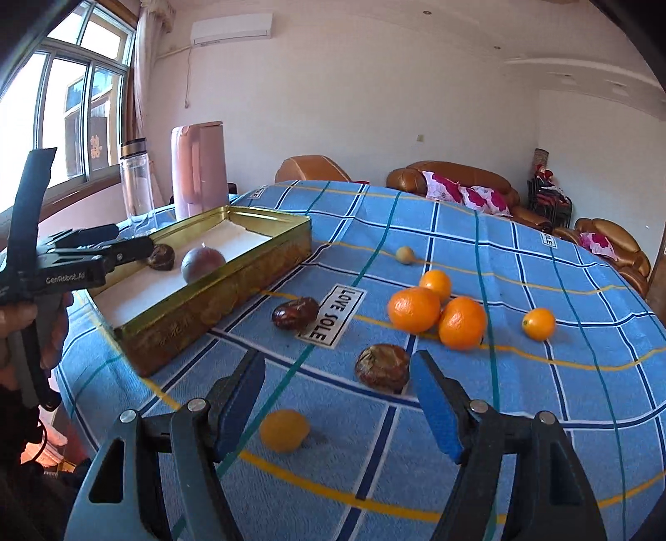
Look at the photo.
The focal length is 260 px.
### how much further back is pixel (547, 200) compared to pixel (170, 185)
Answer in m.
0.48

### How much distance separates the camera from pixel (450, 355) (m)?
0.20

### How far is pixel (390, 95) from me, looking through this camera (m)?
2.16

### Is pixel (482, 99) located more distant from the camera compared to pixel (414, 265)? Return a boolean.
True

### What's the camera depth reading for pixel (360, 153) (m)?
2.45

